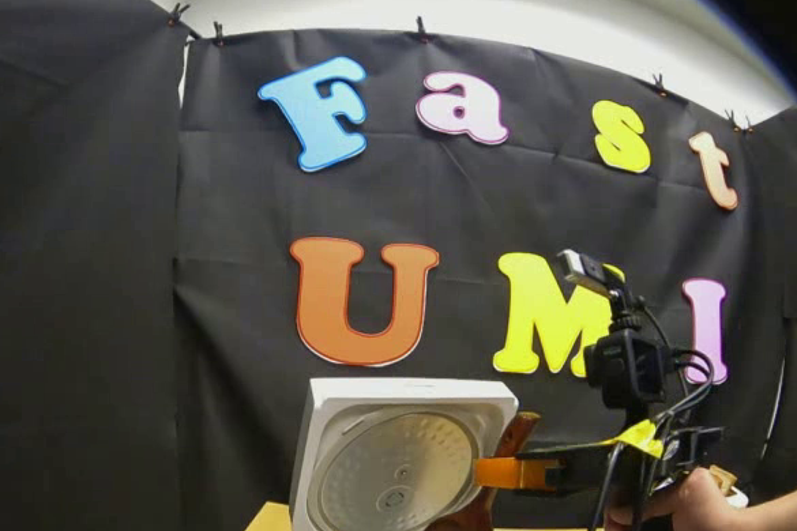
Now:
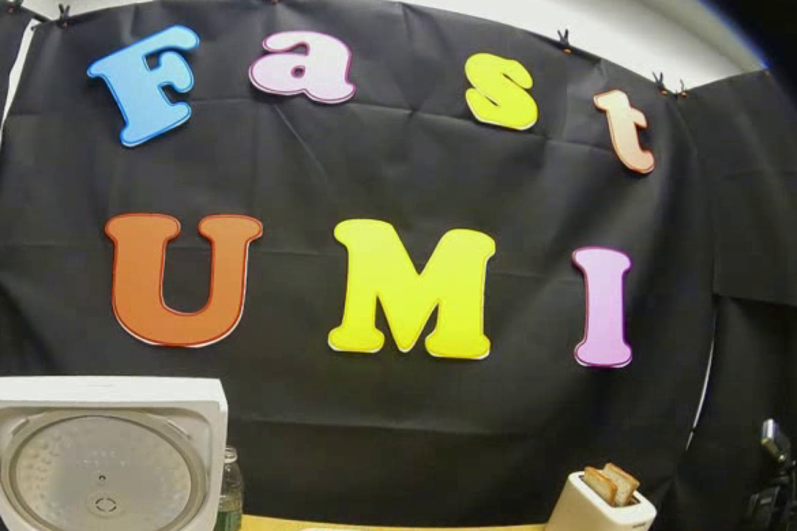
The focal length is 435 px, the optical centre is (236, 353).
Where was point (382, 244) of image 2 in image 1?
[537, 276]
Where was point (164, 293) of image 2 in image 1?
[348, 314]
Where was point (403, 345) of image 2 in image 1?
[554, 366]
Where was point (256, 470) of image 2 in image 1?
hidden
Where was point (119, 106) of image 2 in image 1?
[294, 131]
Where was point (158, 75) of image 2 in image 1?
[331, 104]
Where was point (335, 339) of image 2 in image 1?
[499, 361]
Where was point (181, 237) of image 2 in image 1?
[364, 262]
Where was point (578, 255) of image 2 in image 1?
[686, 286]
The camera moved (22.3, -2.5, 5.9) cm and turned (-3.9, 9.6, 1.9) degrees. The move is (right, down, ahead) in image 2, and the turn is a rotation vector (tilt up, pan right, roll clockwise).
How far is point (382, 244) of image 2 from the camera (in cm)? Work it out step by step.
In image 1: (537, 276)
Lens distortion: too large to triangulate
Depth ≈ 77.4 cm
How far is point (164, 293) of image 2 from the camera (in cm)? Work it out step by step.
In image 1: (348, 314)
Lens distortion: too large to triangulate
Depth ≈ 83.5 cm
